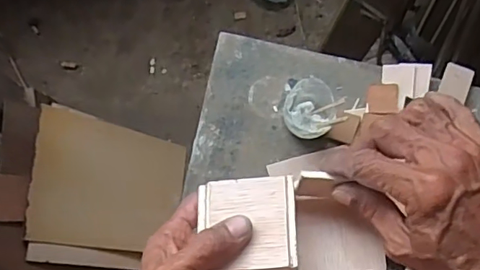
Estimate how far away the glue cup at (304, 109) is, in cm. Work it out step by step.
Opposite edges: (309, 76), (309, 139)
True span ~ 7.9 cm
Span in pixels = 139 - 76 = 63 px
Focal length ~ 520 px
Depth = focal length * true span / span in pixels = 520 * 7.9 / 63 = 65.2 cm
